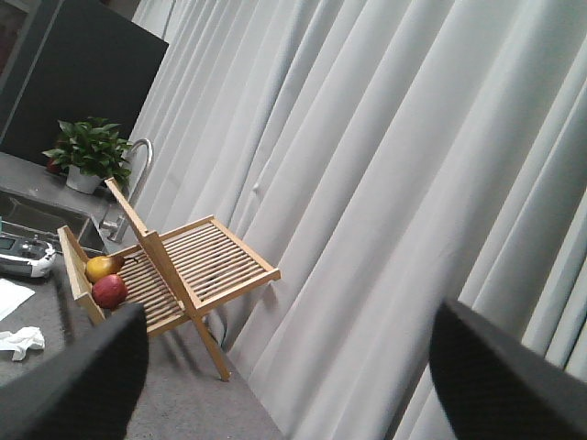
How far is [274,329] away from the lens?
1.024 metres

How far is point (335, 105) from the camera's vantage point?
42.61 inches

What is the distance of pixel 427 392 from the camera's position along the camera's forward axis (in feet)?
2.271

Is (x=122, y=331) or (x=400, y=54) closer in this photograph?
(x=122, y=331)

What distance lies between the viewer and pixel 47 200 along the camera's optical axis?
1761mm

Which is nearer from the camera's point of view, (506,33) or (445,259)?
(445,259)

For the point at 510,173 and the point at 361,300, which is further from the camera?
the point at 361,300

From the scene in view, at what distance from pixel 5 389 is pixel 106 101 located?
2.627 meters

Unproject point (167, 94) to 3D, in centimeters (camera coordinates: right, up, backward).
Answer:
(-64.6, 57.5, -225.0)

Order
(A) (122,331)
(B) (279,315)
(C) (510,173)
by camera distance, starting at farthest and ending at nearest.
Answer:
(B) (279,315)
(C) (510,173)
(A) (122,331)

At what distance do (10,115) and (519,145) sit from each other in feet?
7.709

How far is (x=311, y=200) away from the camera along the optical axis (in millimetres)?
1056

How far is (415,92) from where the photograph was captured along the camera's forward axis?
0.877m

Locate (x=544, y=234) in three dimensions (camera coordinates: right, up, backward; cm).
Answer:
(36.2, -3.5, -66.3)

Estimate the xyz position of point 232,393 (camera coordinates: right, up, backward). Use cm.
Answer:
(-13.7, -39.2, -96.3)

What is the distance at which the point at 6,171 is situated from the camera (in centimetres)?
189.5

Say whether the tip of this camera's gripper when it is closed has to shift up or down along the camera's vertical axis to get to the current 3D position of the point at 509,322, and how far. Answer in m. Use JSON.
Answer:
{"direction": "down", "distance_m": 0.134}

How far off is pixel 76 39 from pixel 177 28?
507 mm

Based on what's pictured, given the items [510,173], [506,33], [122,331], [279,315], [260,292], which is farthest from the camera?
[260,292]

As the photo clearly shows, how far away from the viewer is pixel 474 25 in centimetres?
82.8

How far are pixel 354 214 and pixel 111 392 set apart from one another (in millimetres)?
861

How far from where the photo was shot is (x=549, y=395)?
7.1cm

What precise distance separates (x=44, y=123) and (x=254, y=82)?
139.5 centimetres

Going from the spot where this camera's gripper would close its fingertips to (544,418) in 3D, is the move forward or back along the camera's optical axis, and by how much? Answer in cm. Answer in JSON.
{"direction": "back", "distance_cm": 5.1}

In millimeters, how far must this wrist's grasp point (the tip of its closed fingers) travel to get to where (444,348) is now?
36

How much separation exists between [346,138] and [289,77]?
0.400m

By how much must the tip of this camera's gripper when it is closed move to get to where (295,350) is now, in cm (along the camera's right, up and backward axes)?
(-0.3, -26.3, -82.8)
